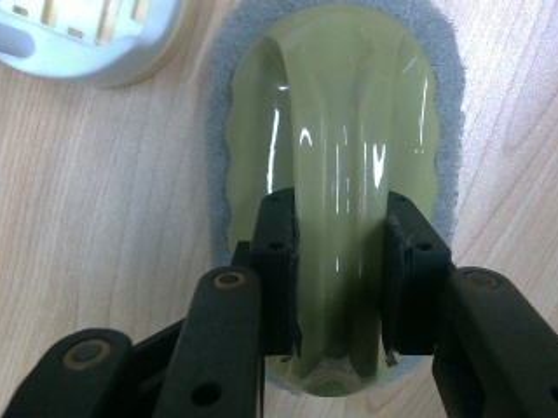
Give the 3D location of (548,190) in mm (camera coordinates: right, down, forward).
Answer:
(98, -7, 132)

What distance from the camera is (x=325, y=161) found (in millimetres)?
86

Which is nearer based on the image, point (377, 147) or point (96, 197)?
point (377, 147)

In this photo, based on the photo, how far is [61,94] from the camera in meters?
0.140

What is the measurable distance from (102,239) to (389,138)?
0.386ft

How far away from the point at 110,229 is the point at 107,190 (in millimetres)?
15

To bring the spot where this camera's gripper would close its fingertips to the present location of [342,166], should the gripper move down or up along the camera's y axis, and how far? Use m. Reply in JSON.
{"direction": "up", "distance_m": 0.017}

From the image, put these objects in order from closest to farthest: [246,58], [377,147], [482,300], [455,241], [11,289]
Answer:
1. [482,300]
2. [377,147]
3. [246,58]
4. [455,241]
5. [11,289]

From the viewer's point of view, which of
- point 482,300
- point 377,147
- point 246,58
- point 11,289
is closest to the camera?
point 482,300

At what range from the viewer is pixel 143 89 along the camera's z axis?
137 millimetres

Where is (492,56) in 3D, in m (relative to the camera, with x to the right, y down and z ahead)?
(0.073, -0.052, 0.125)

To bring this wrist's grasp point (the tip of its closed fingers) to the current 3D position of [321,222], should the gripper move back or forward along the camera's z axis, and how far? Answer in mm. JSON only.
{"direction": "back", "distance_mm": 26}

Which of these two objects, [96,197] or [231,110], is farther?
[96,197]

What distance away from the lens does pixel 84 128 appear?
0.466 ft

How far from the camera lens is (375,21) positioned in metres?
0.094

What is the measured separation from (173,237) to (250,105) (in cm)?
6.5

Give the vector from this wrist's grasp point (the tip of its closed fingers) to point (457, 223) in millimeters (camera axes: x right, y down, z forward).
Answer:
(51, -2, 25)

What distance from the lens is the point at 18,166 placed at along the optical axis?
148mm

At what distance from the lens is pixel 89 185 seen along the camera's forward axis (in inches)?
5.78

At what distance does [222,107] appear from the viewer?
135 mm

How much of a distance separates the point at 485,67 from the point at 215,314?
0.122 meters

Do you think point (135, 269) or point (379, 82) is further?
point (135, 269)

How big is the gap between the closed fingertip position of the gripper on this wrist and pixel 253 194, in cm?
2.7

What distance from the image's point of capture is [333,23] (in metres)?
0.092

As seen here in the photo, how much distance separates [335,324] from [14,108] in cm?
13.8

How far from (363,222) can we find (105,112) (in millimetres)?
105

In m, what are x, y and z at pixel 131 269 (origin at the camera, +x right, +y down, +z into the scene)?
(-0.058, 0.024, 0.153)
